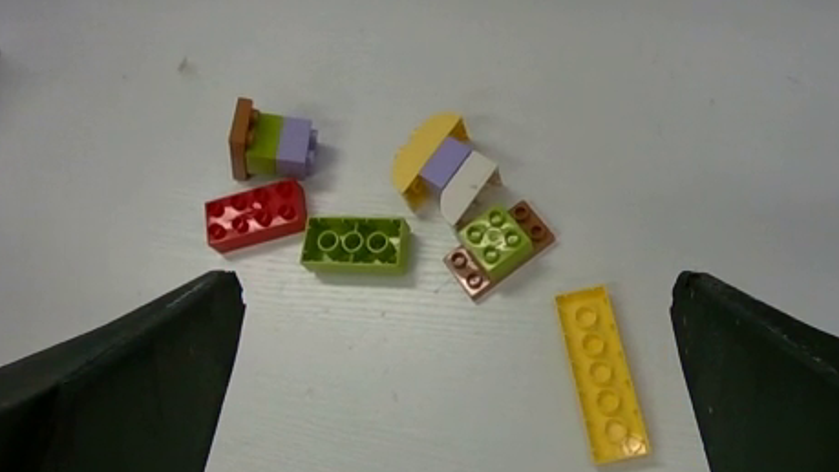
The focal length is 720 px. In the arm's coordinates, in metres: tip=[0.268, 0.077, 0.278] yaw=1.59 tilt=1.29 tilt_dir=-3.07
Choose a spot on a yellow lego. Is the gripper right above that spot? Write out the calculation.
Yellow lego: pixel (611, 408)
Going straight down, the gripper lands at: (540, 431)
Error right in the image ~ 0.039 m
Error up in the image ~ 0.010 m
Image right, in the arm's axes = (cos(yaw), sin(yaw)) = (cos(1.59), sin(1.59)) = (-0.019, 1.000)
Image up, in the arm's axes = (-sin(yaw), cos(yaw)) = (-1.000, -0.019)
Move = error right * image right + error up * image up = 0.039 * (-0.019, 1.000) + 0.010 * (-1.000, -0.019) = (-0.011, 0.039) m
Goal = tip + move = (0.268, 0.077) + (-0.011, 0.039) = (0.257, 0.116) m
Distance to move = sqrt((-0.011)**2 + 0.039**2) = 0.041 m
Lined up (within 0.02 m)? 0.041 >= 0.02, so no
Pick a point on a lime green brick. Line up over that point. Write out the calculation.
Lime green brick: pixel (342, 244)
Going straight down, the gripper lands at: (540, 431)
Error right in the image ~ -0.116 m
Error up in the image ~ 0.109 m
Image right, in the arm's axes = (cos(yaw), sin(yaw)) = (cos(1.59), sin(1.59)) = (-0.019, 1.000)
Image up, in the arm's axes = (-sin(yaw), cos(yaw)) = (-1.000, -0.019)
Move = error right * image right + error up * image up = -0.116 * (-0.019, 1.000) + 0.109 * (-1.000, -0.019) = (-0.107, -0.118) m
Goal = tip + move = (0.268, 0.077) + (-0.107, -0.118) = (0.161, -0.041) m
Distance to move = sqrt((-0.107)**2 + (-0.118)**2) = 0.159 m
Lined up already (within 0.02 m)? 0.159 >= 0.02, so no
